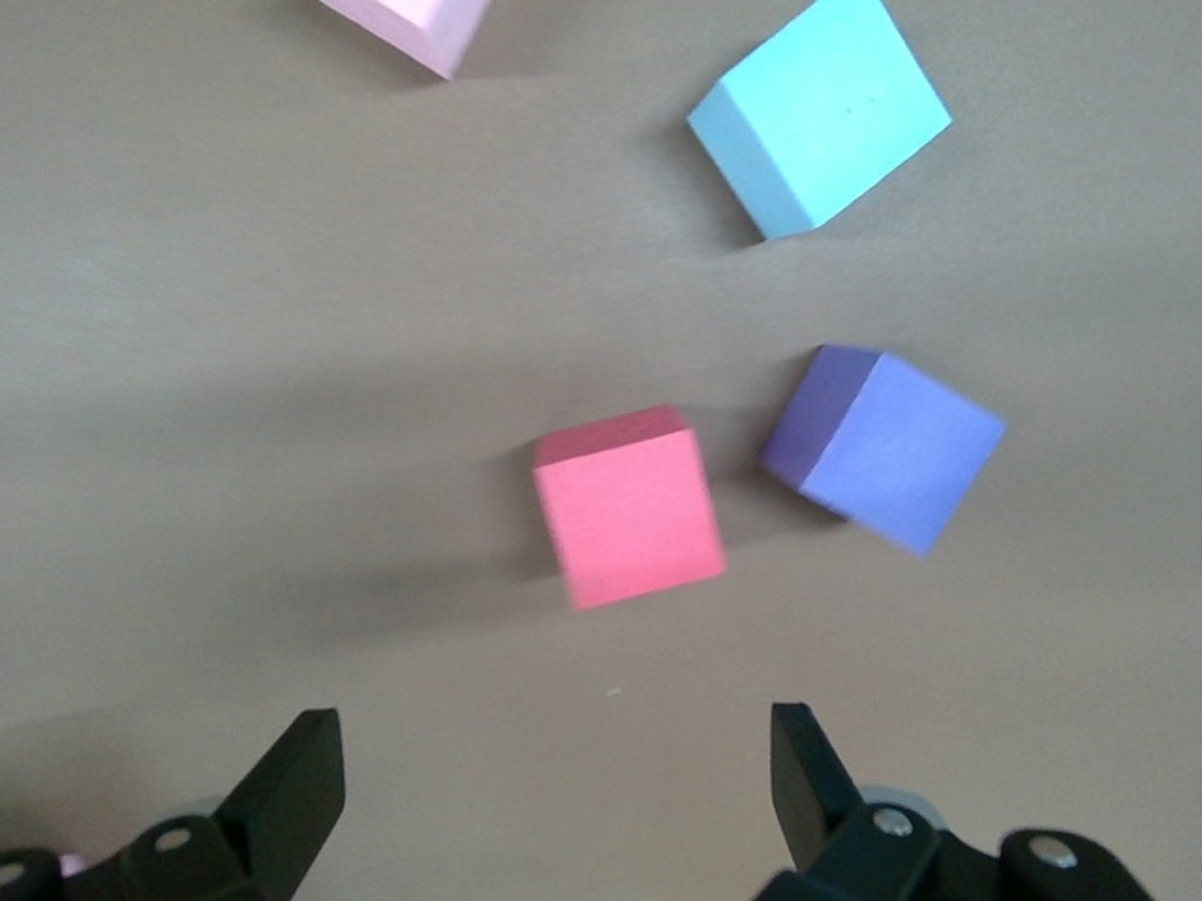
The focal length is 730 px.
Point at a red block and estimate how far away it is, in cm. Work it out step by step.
Location: (630, 513)
Edges: (548, 527), (706, 486)
Size in the image = √((706 − 548)² + (527 − 486)²) = 163 px
Physical size ≈ 6.2 cm
Depth = focal length × physical size / size in the image = 730 × 6.2 / 163 = 27.8 cm
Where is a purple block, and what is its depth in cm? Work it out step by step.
Location: (883, 449)
Edges: (794, 392), (963, 494)
Size in the image = √((963 − 794)² + (494 − 392)²) = 197 px
Physical size ≈ 8.0 cm
Depth = focal length × physical size / size in the image = 730 × 8.0 / 197 = 29.6 cm
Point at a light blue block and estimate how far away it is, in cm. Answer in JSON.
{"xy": [821, 113], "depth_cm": 24.6}
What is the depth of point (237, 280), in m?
0.30
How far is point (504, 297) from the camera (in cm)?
31.0
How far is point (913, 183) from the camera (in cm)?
31.0
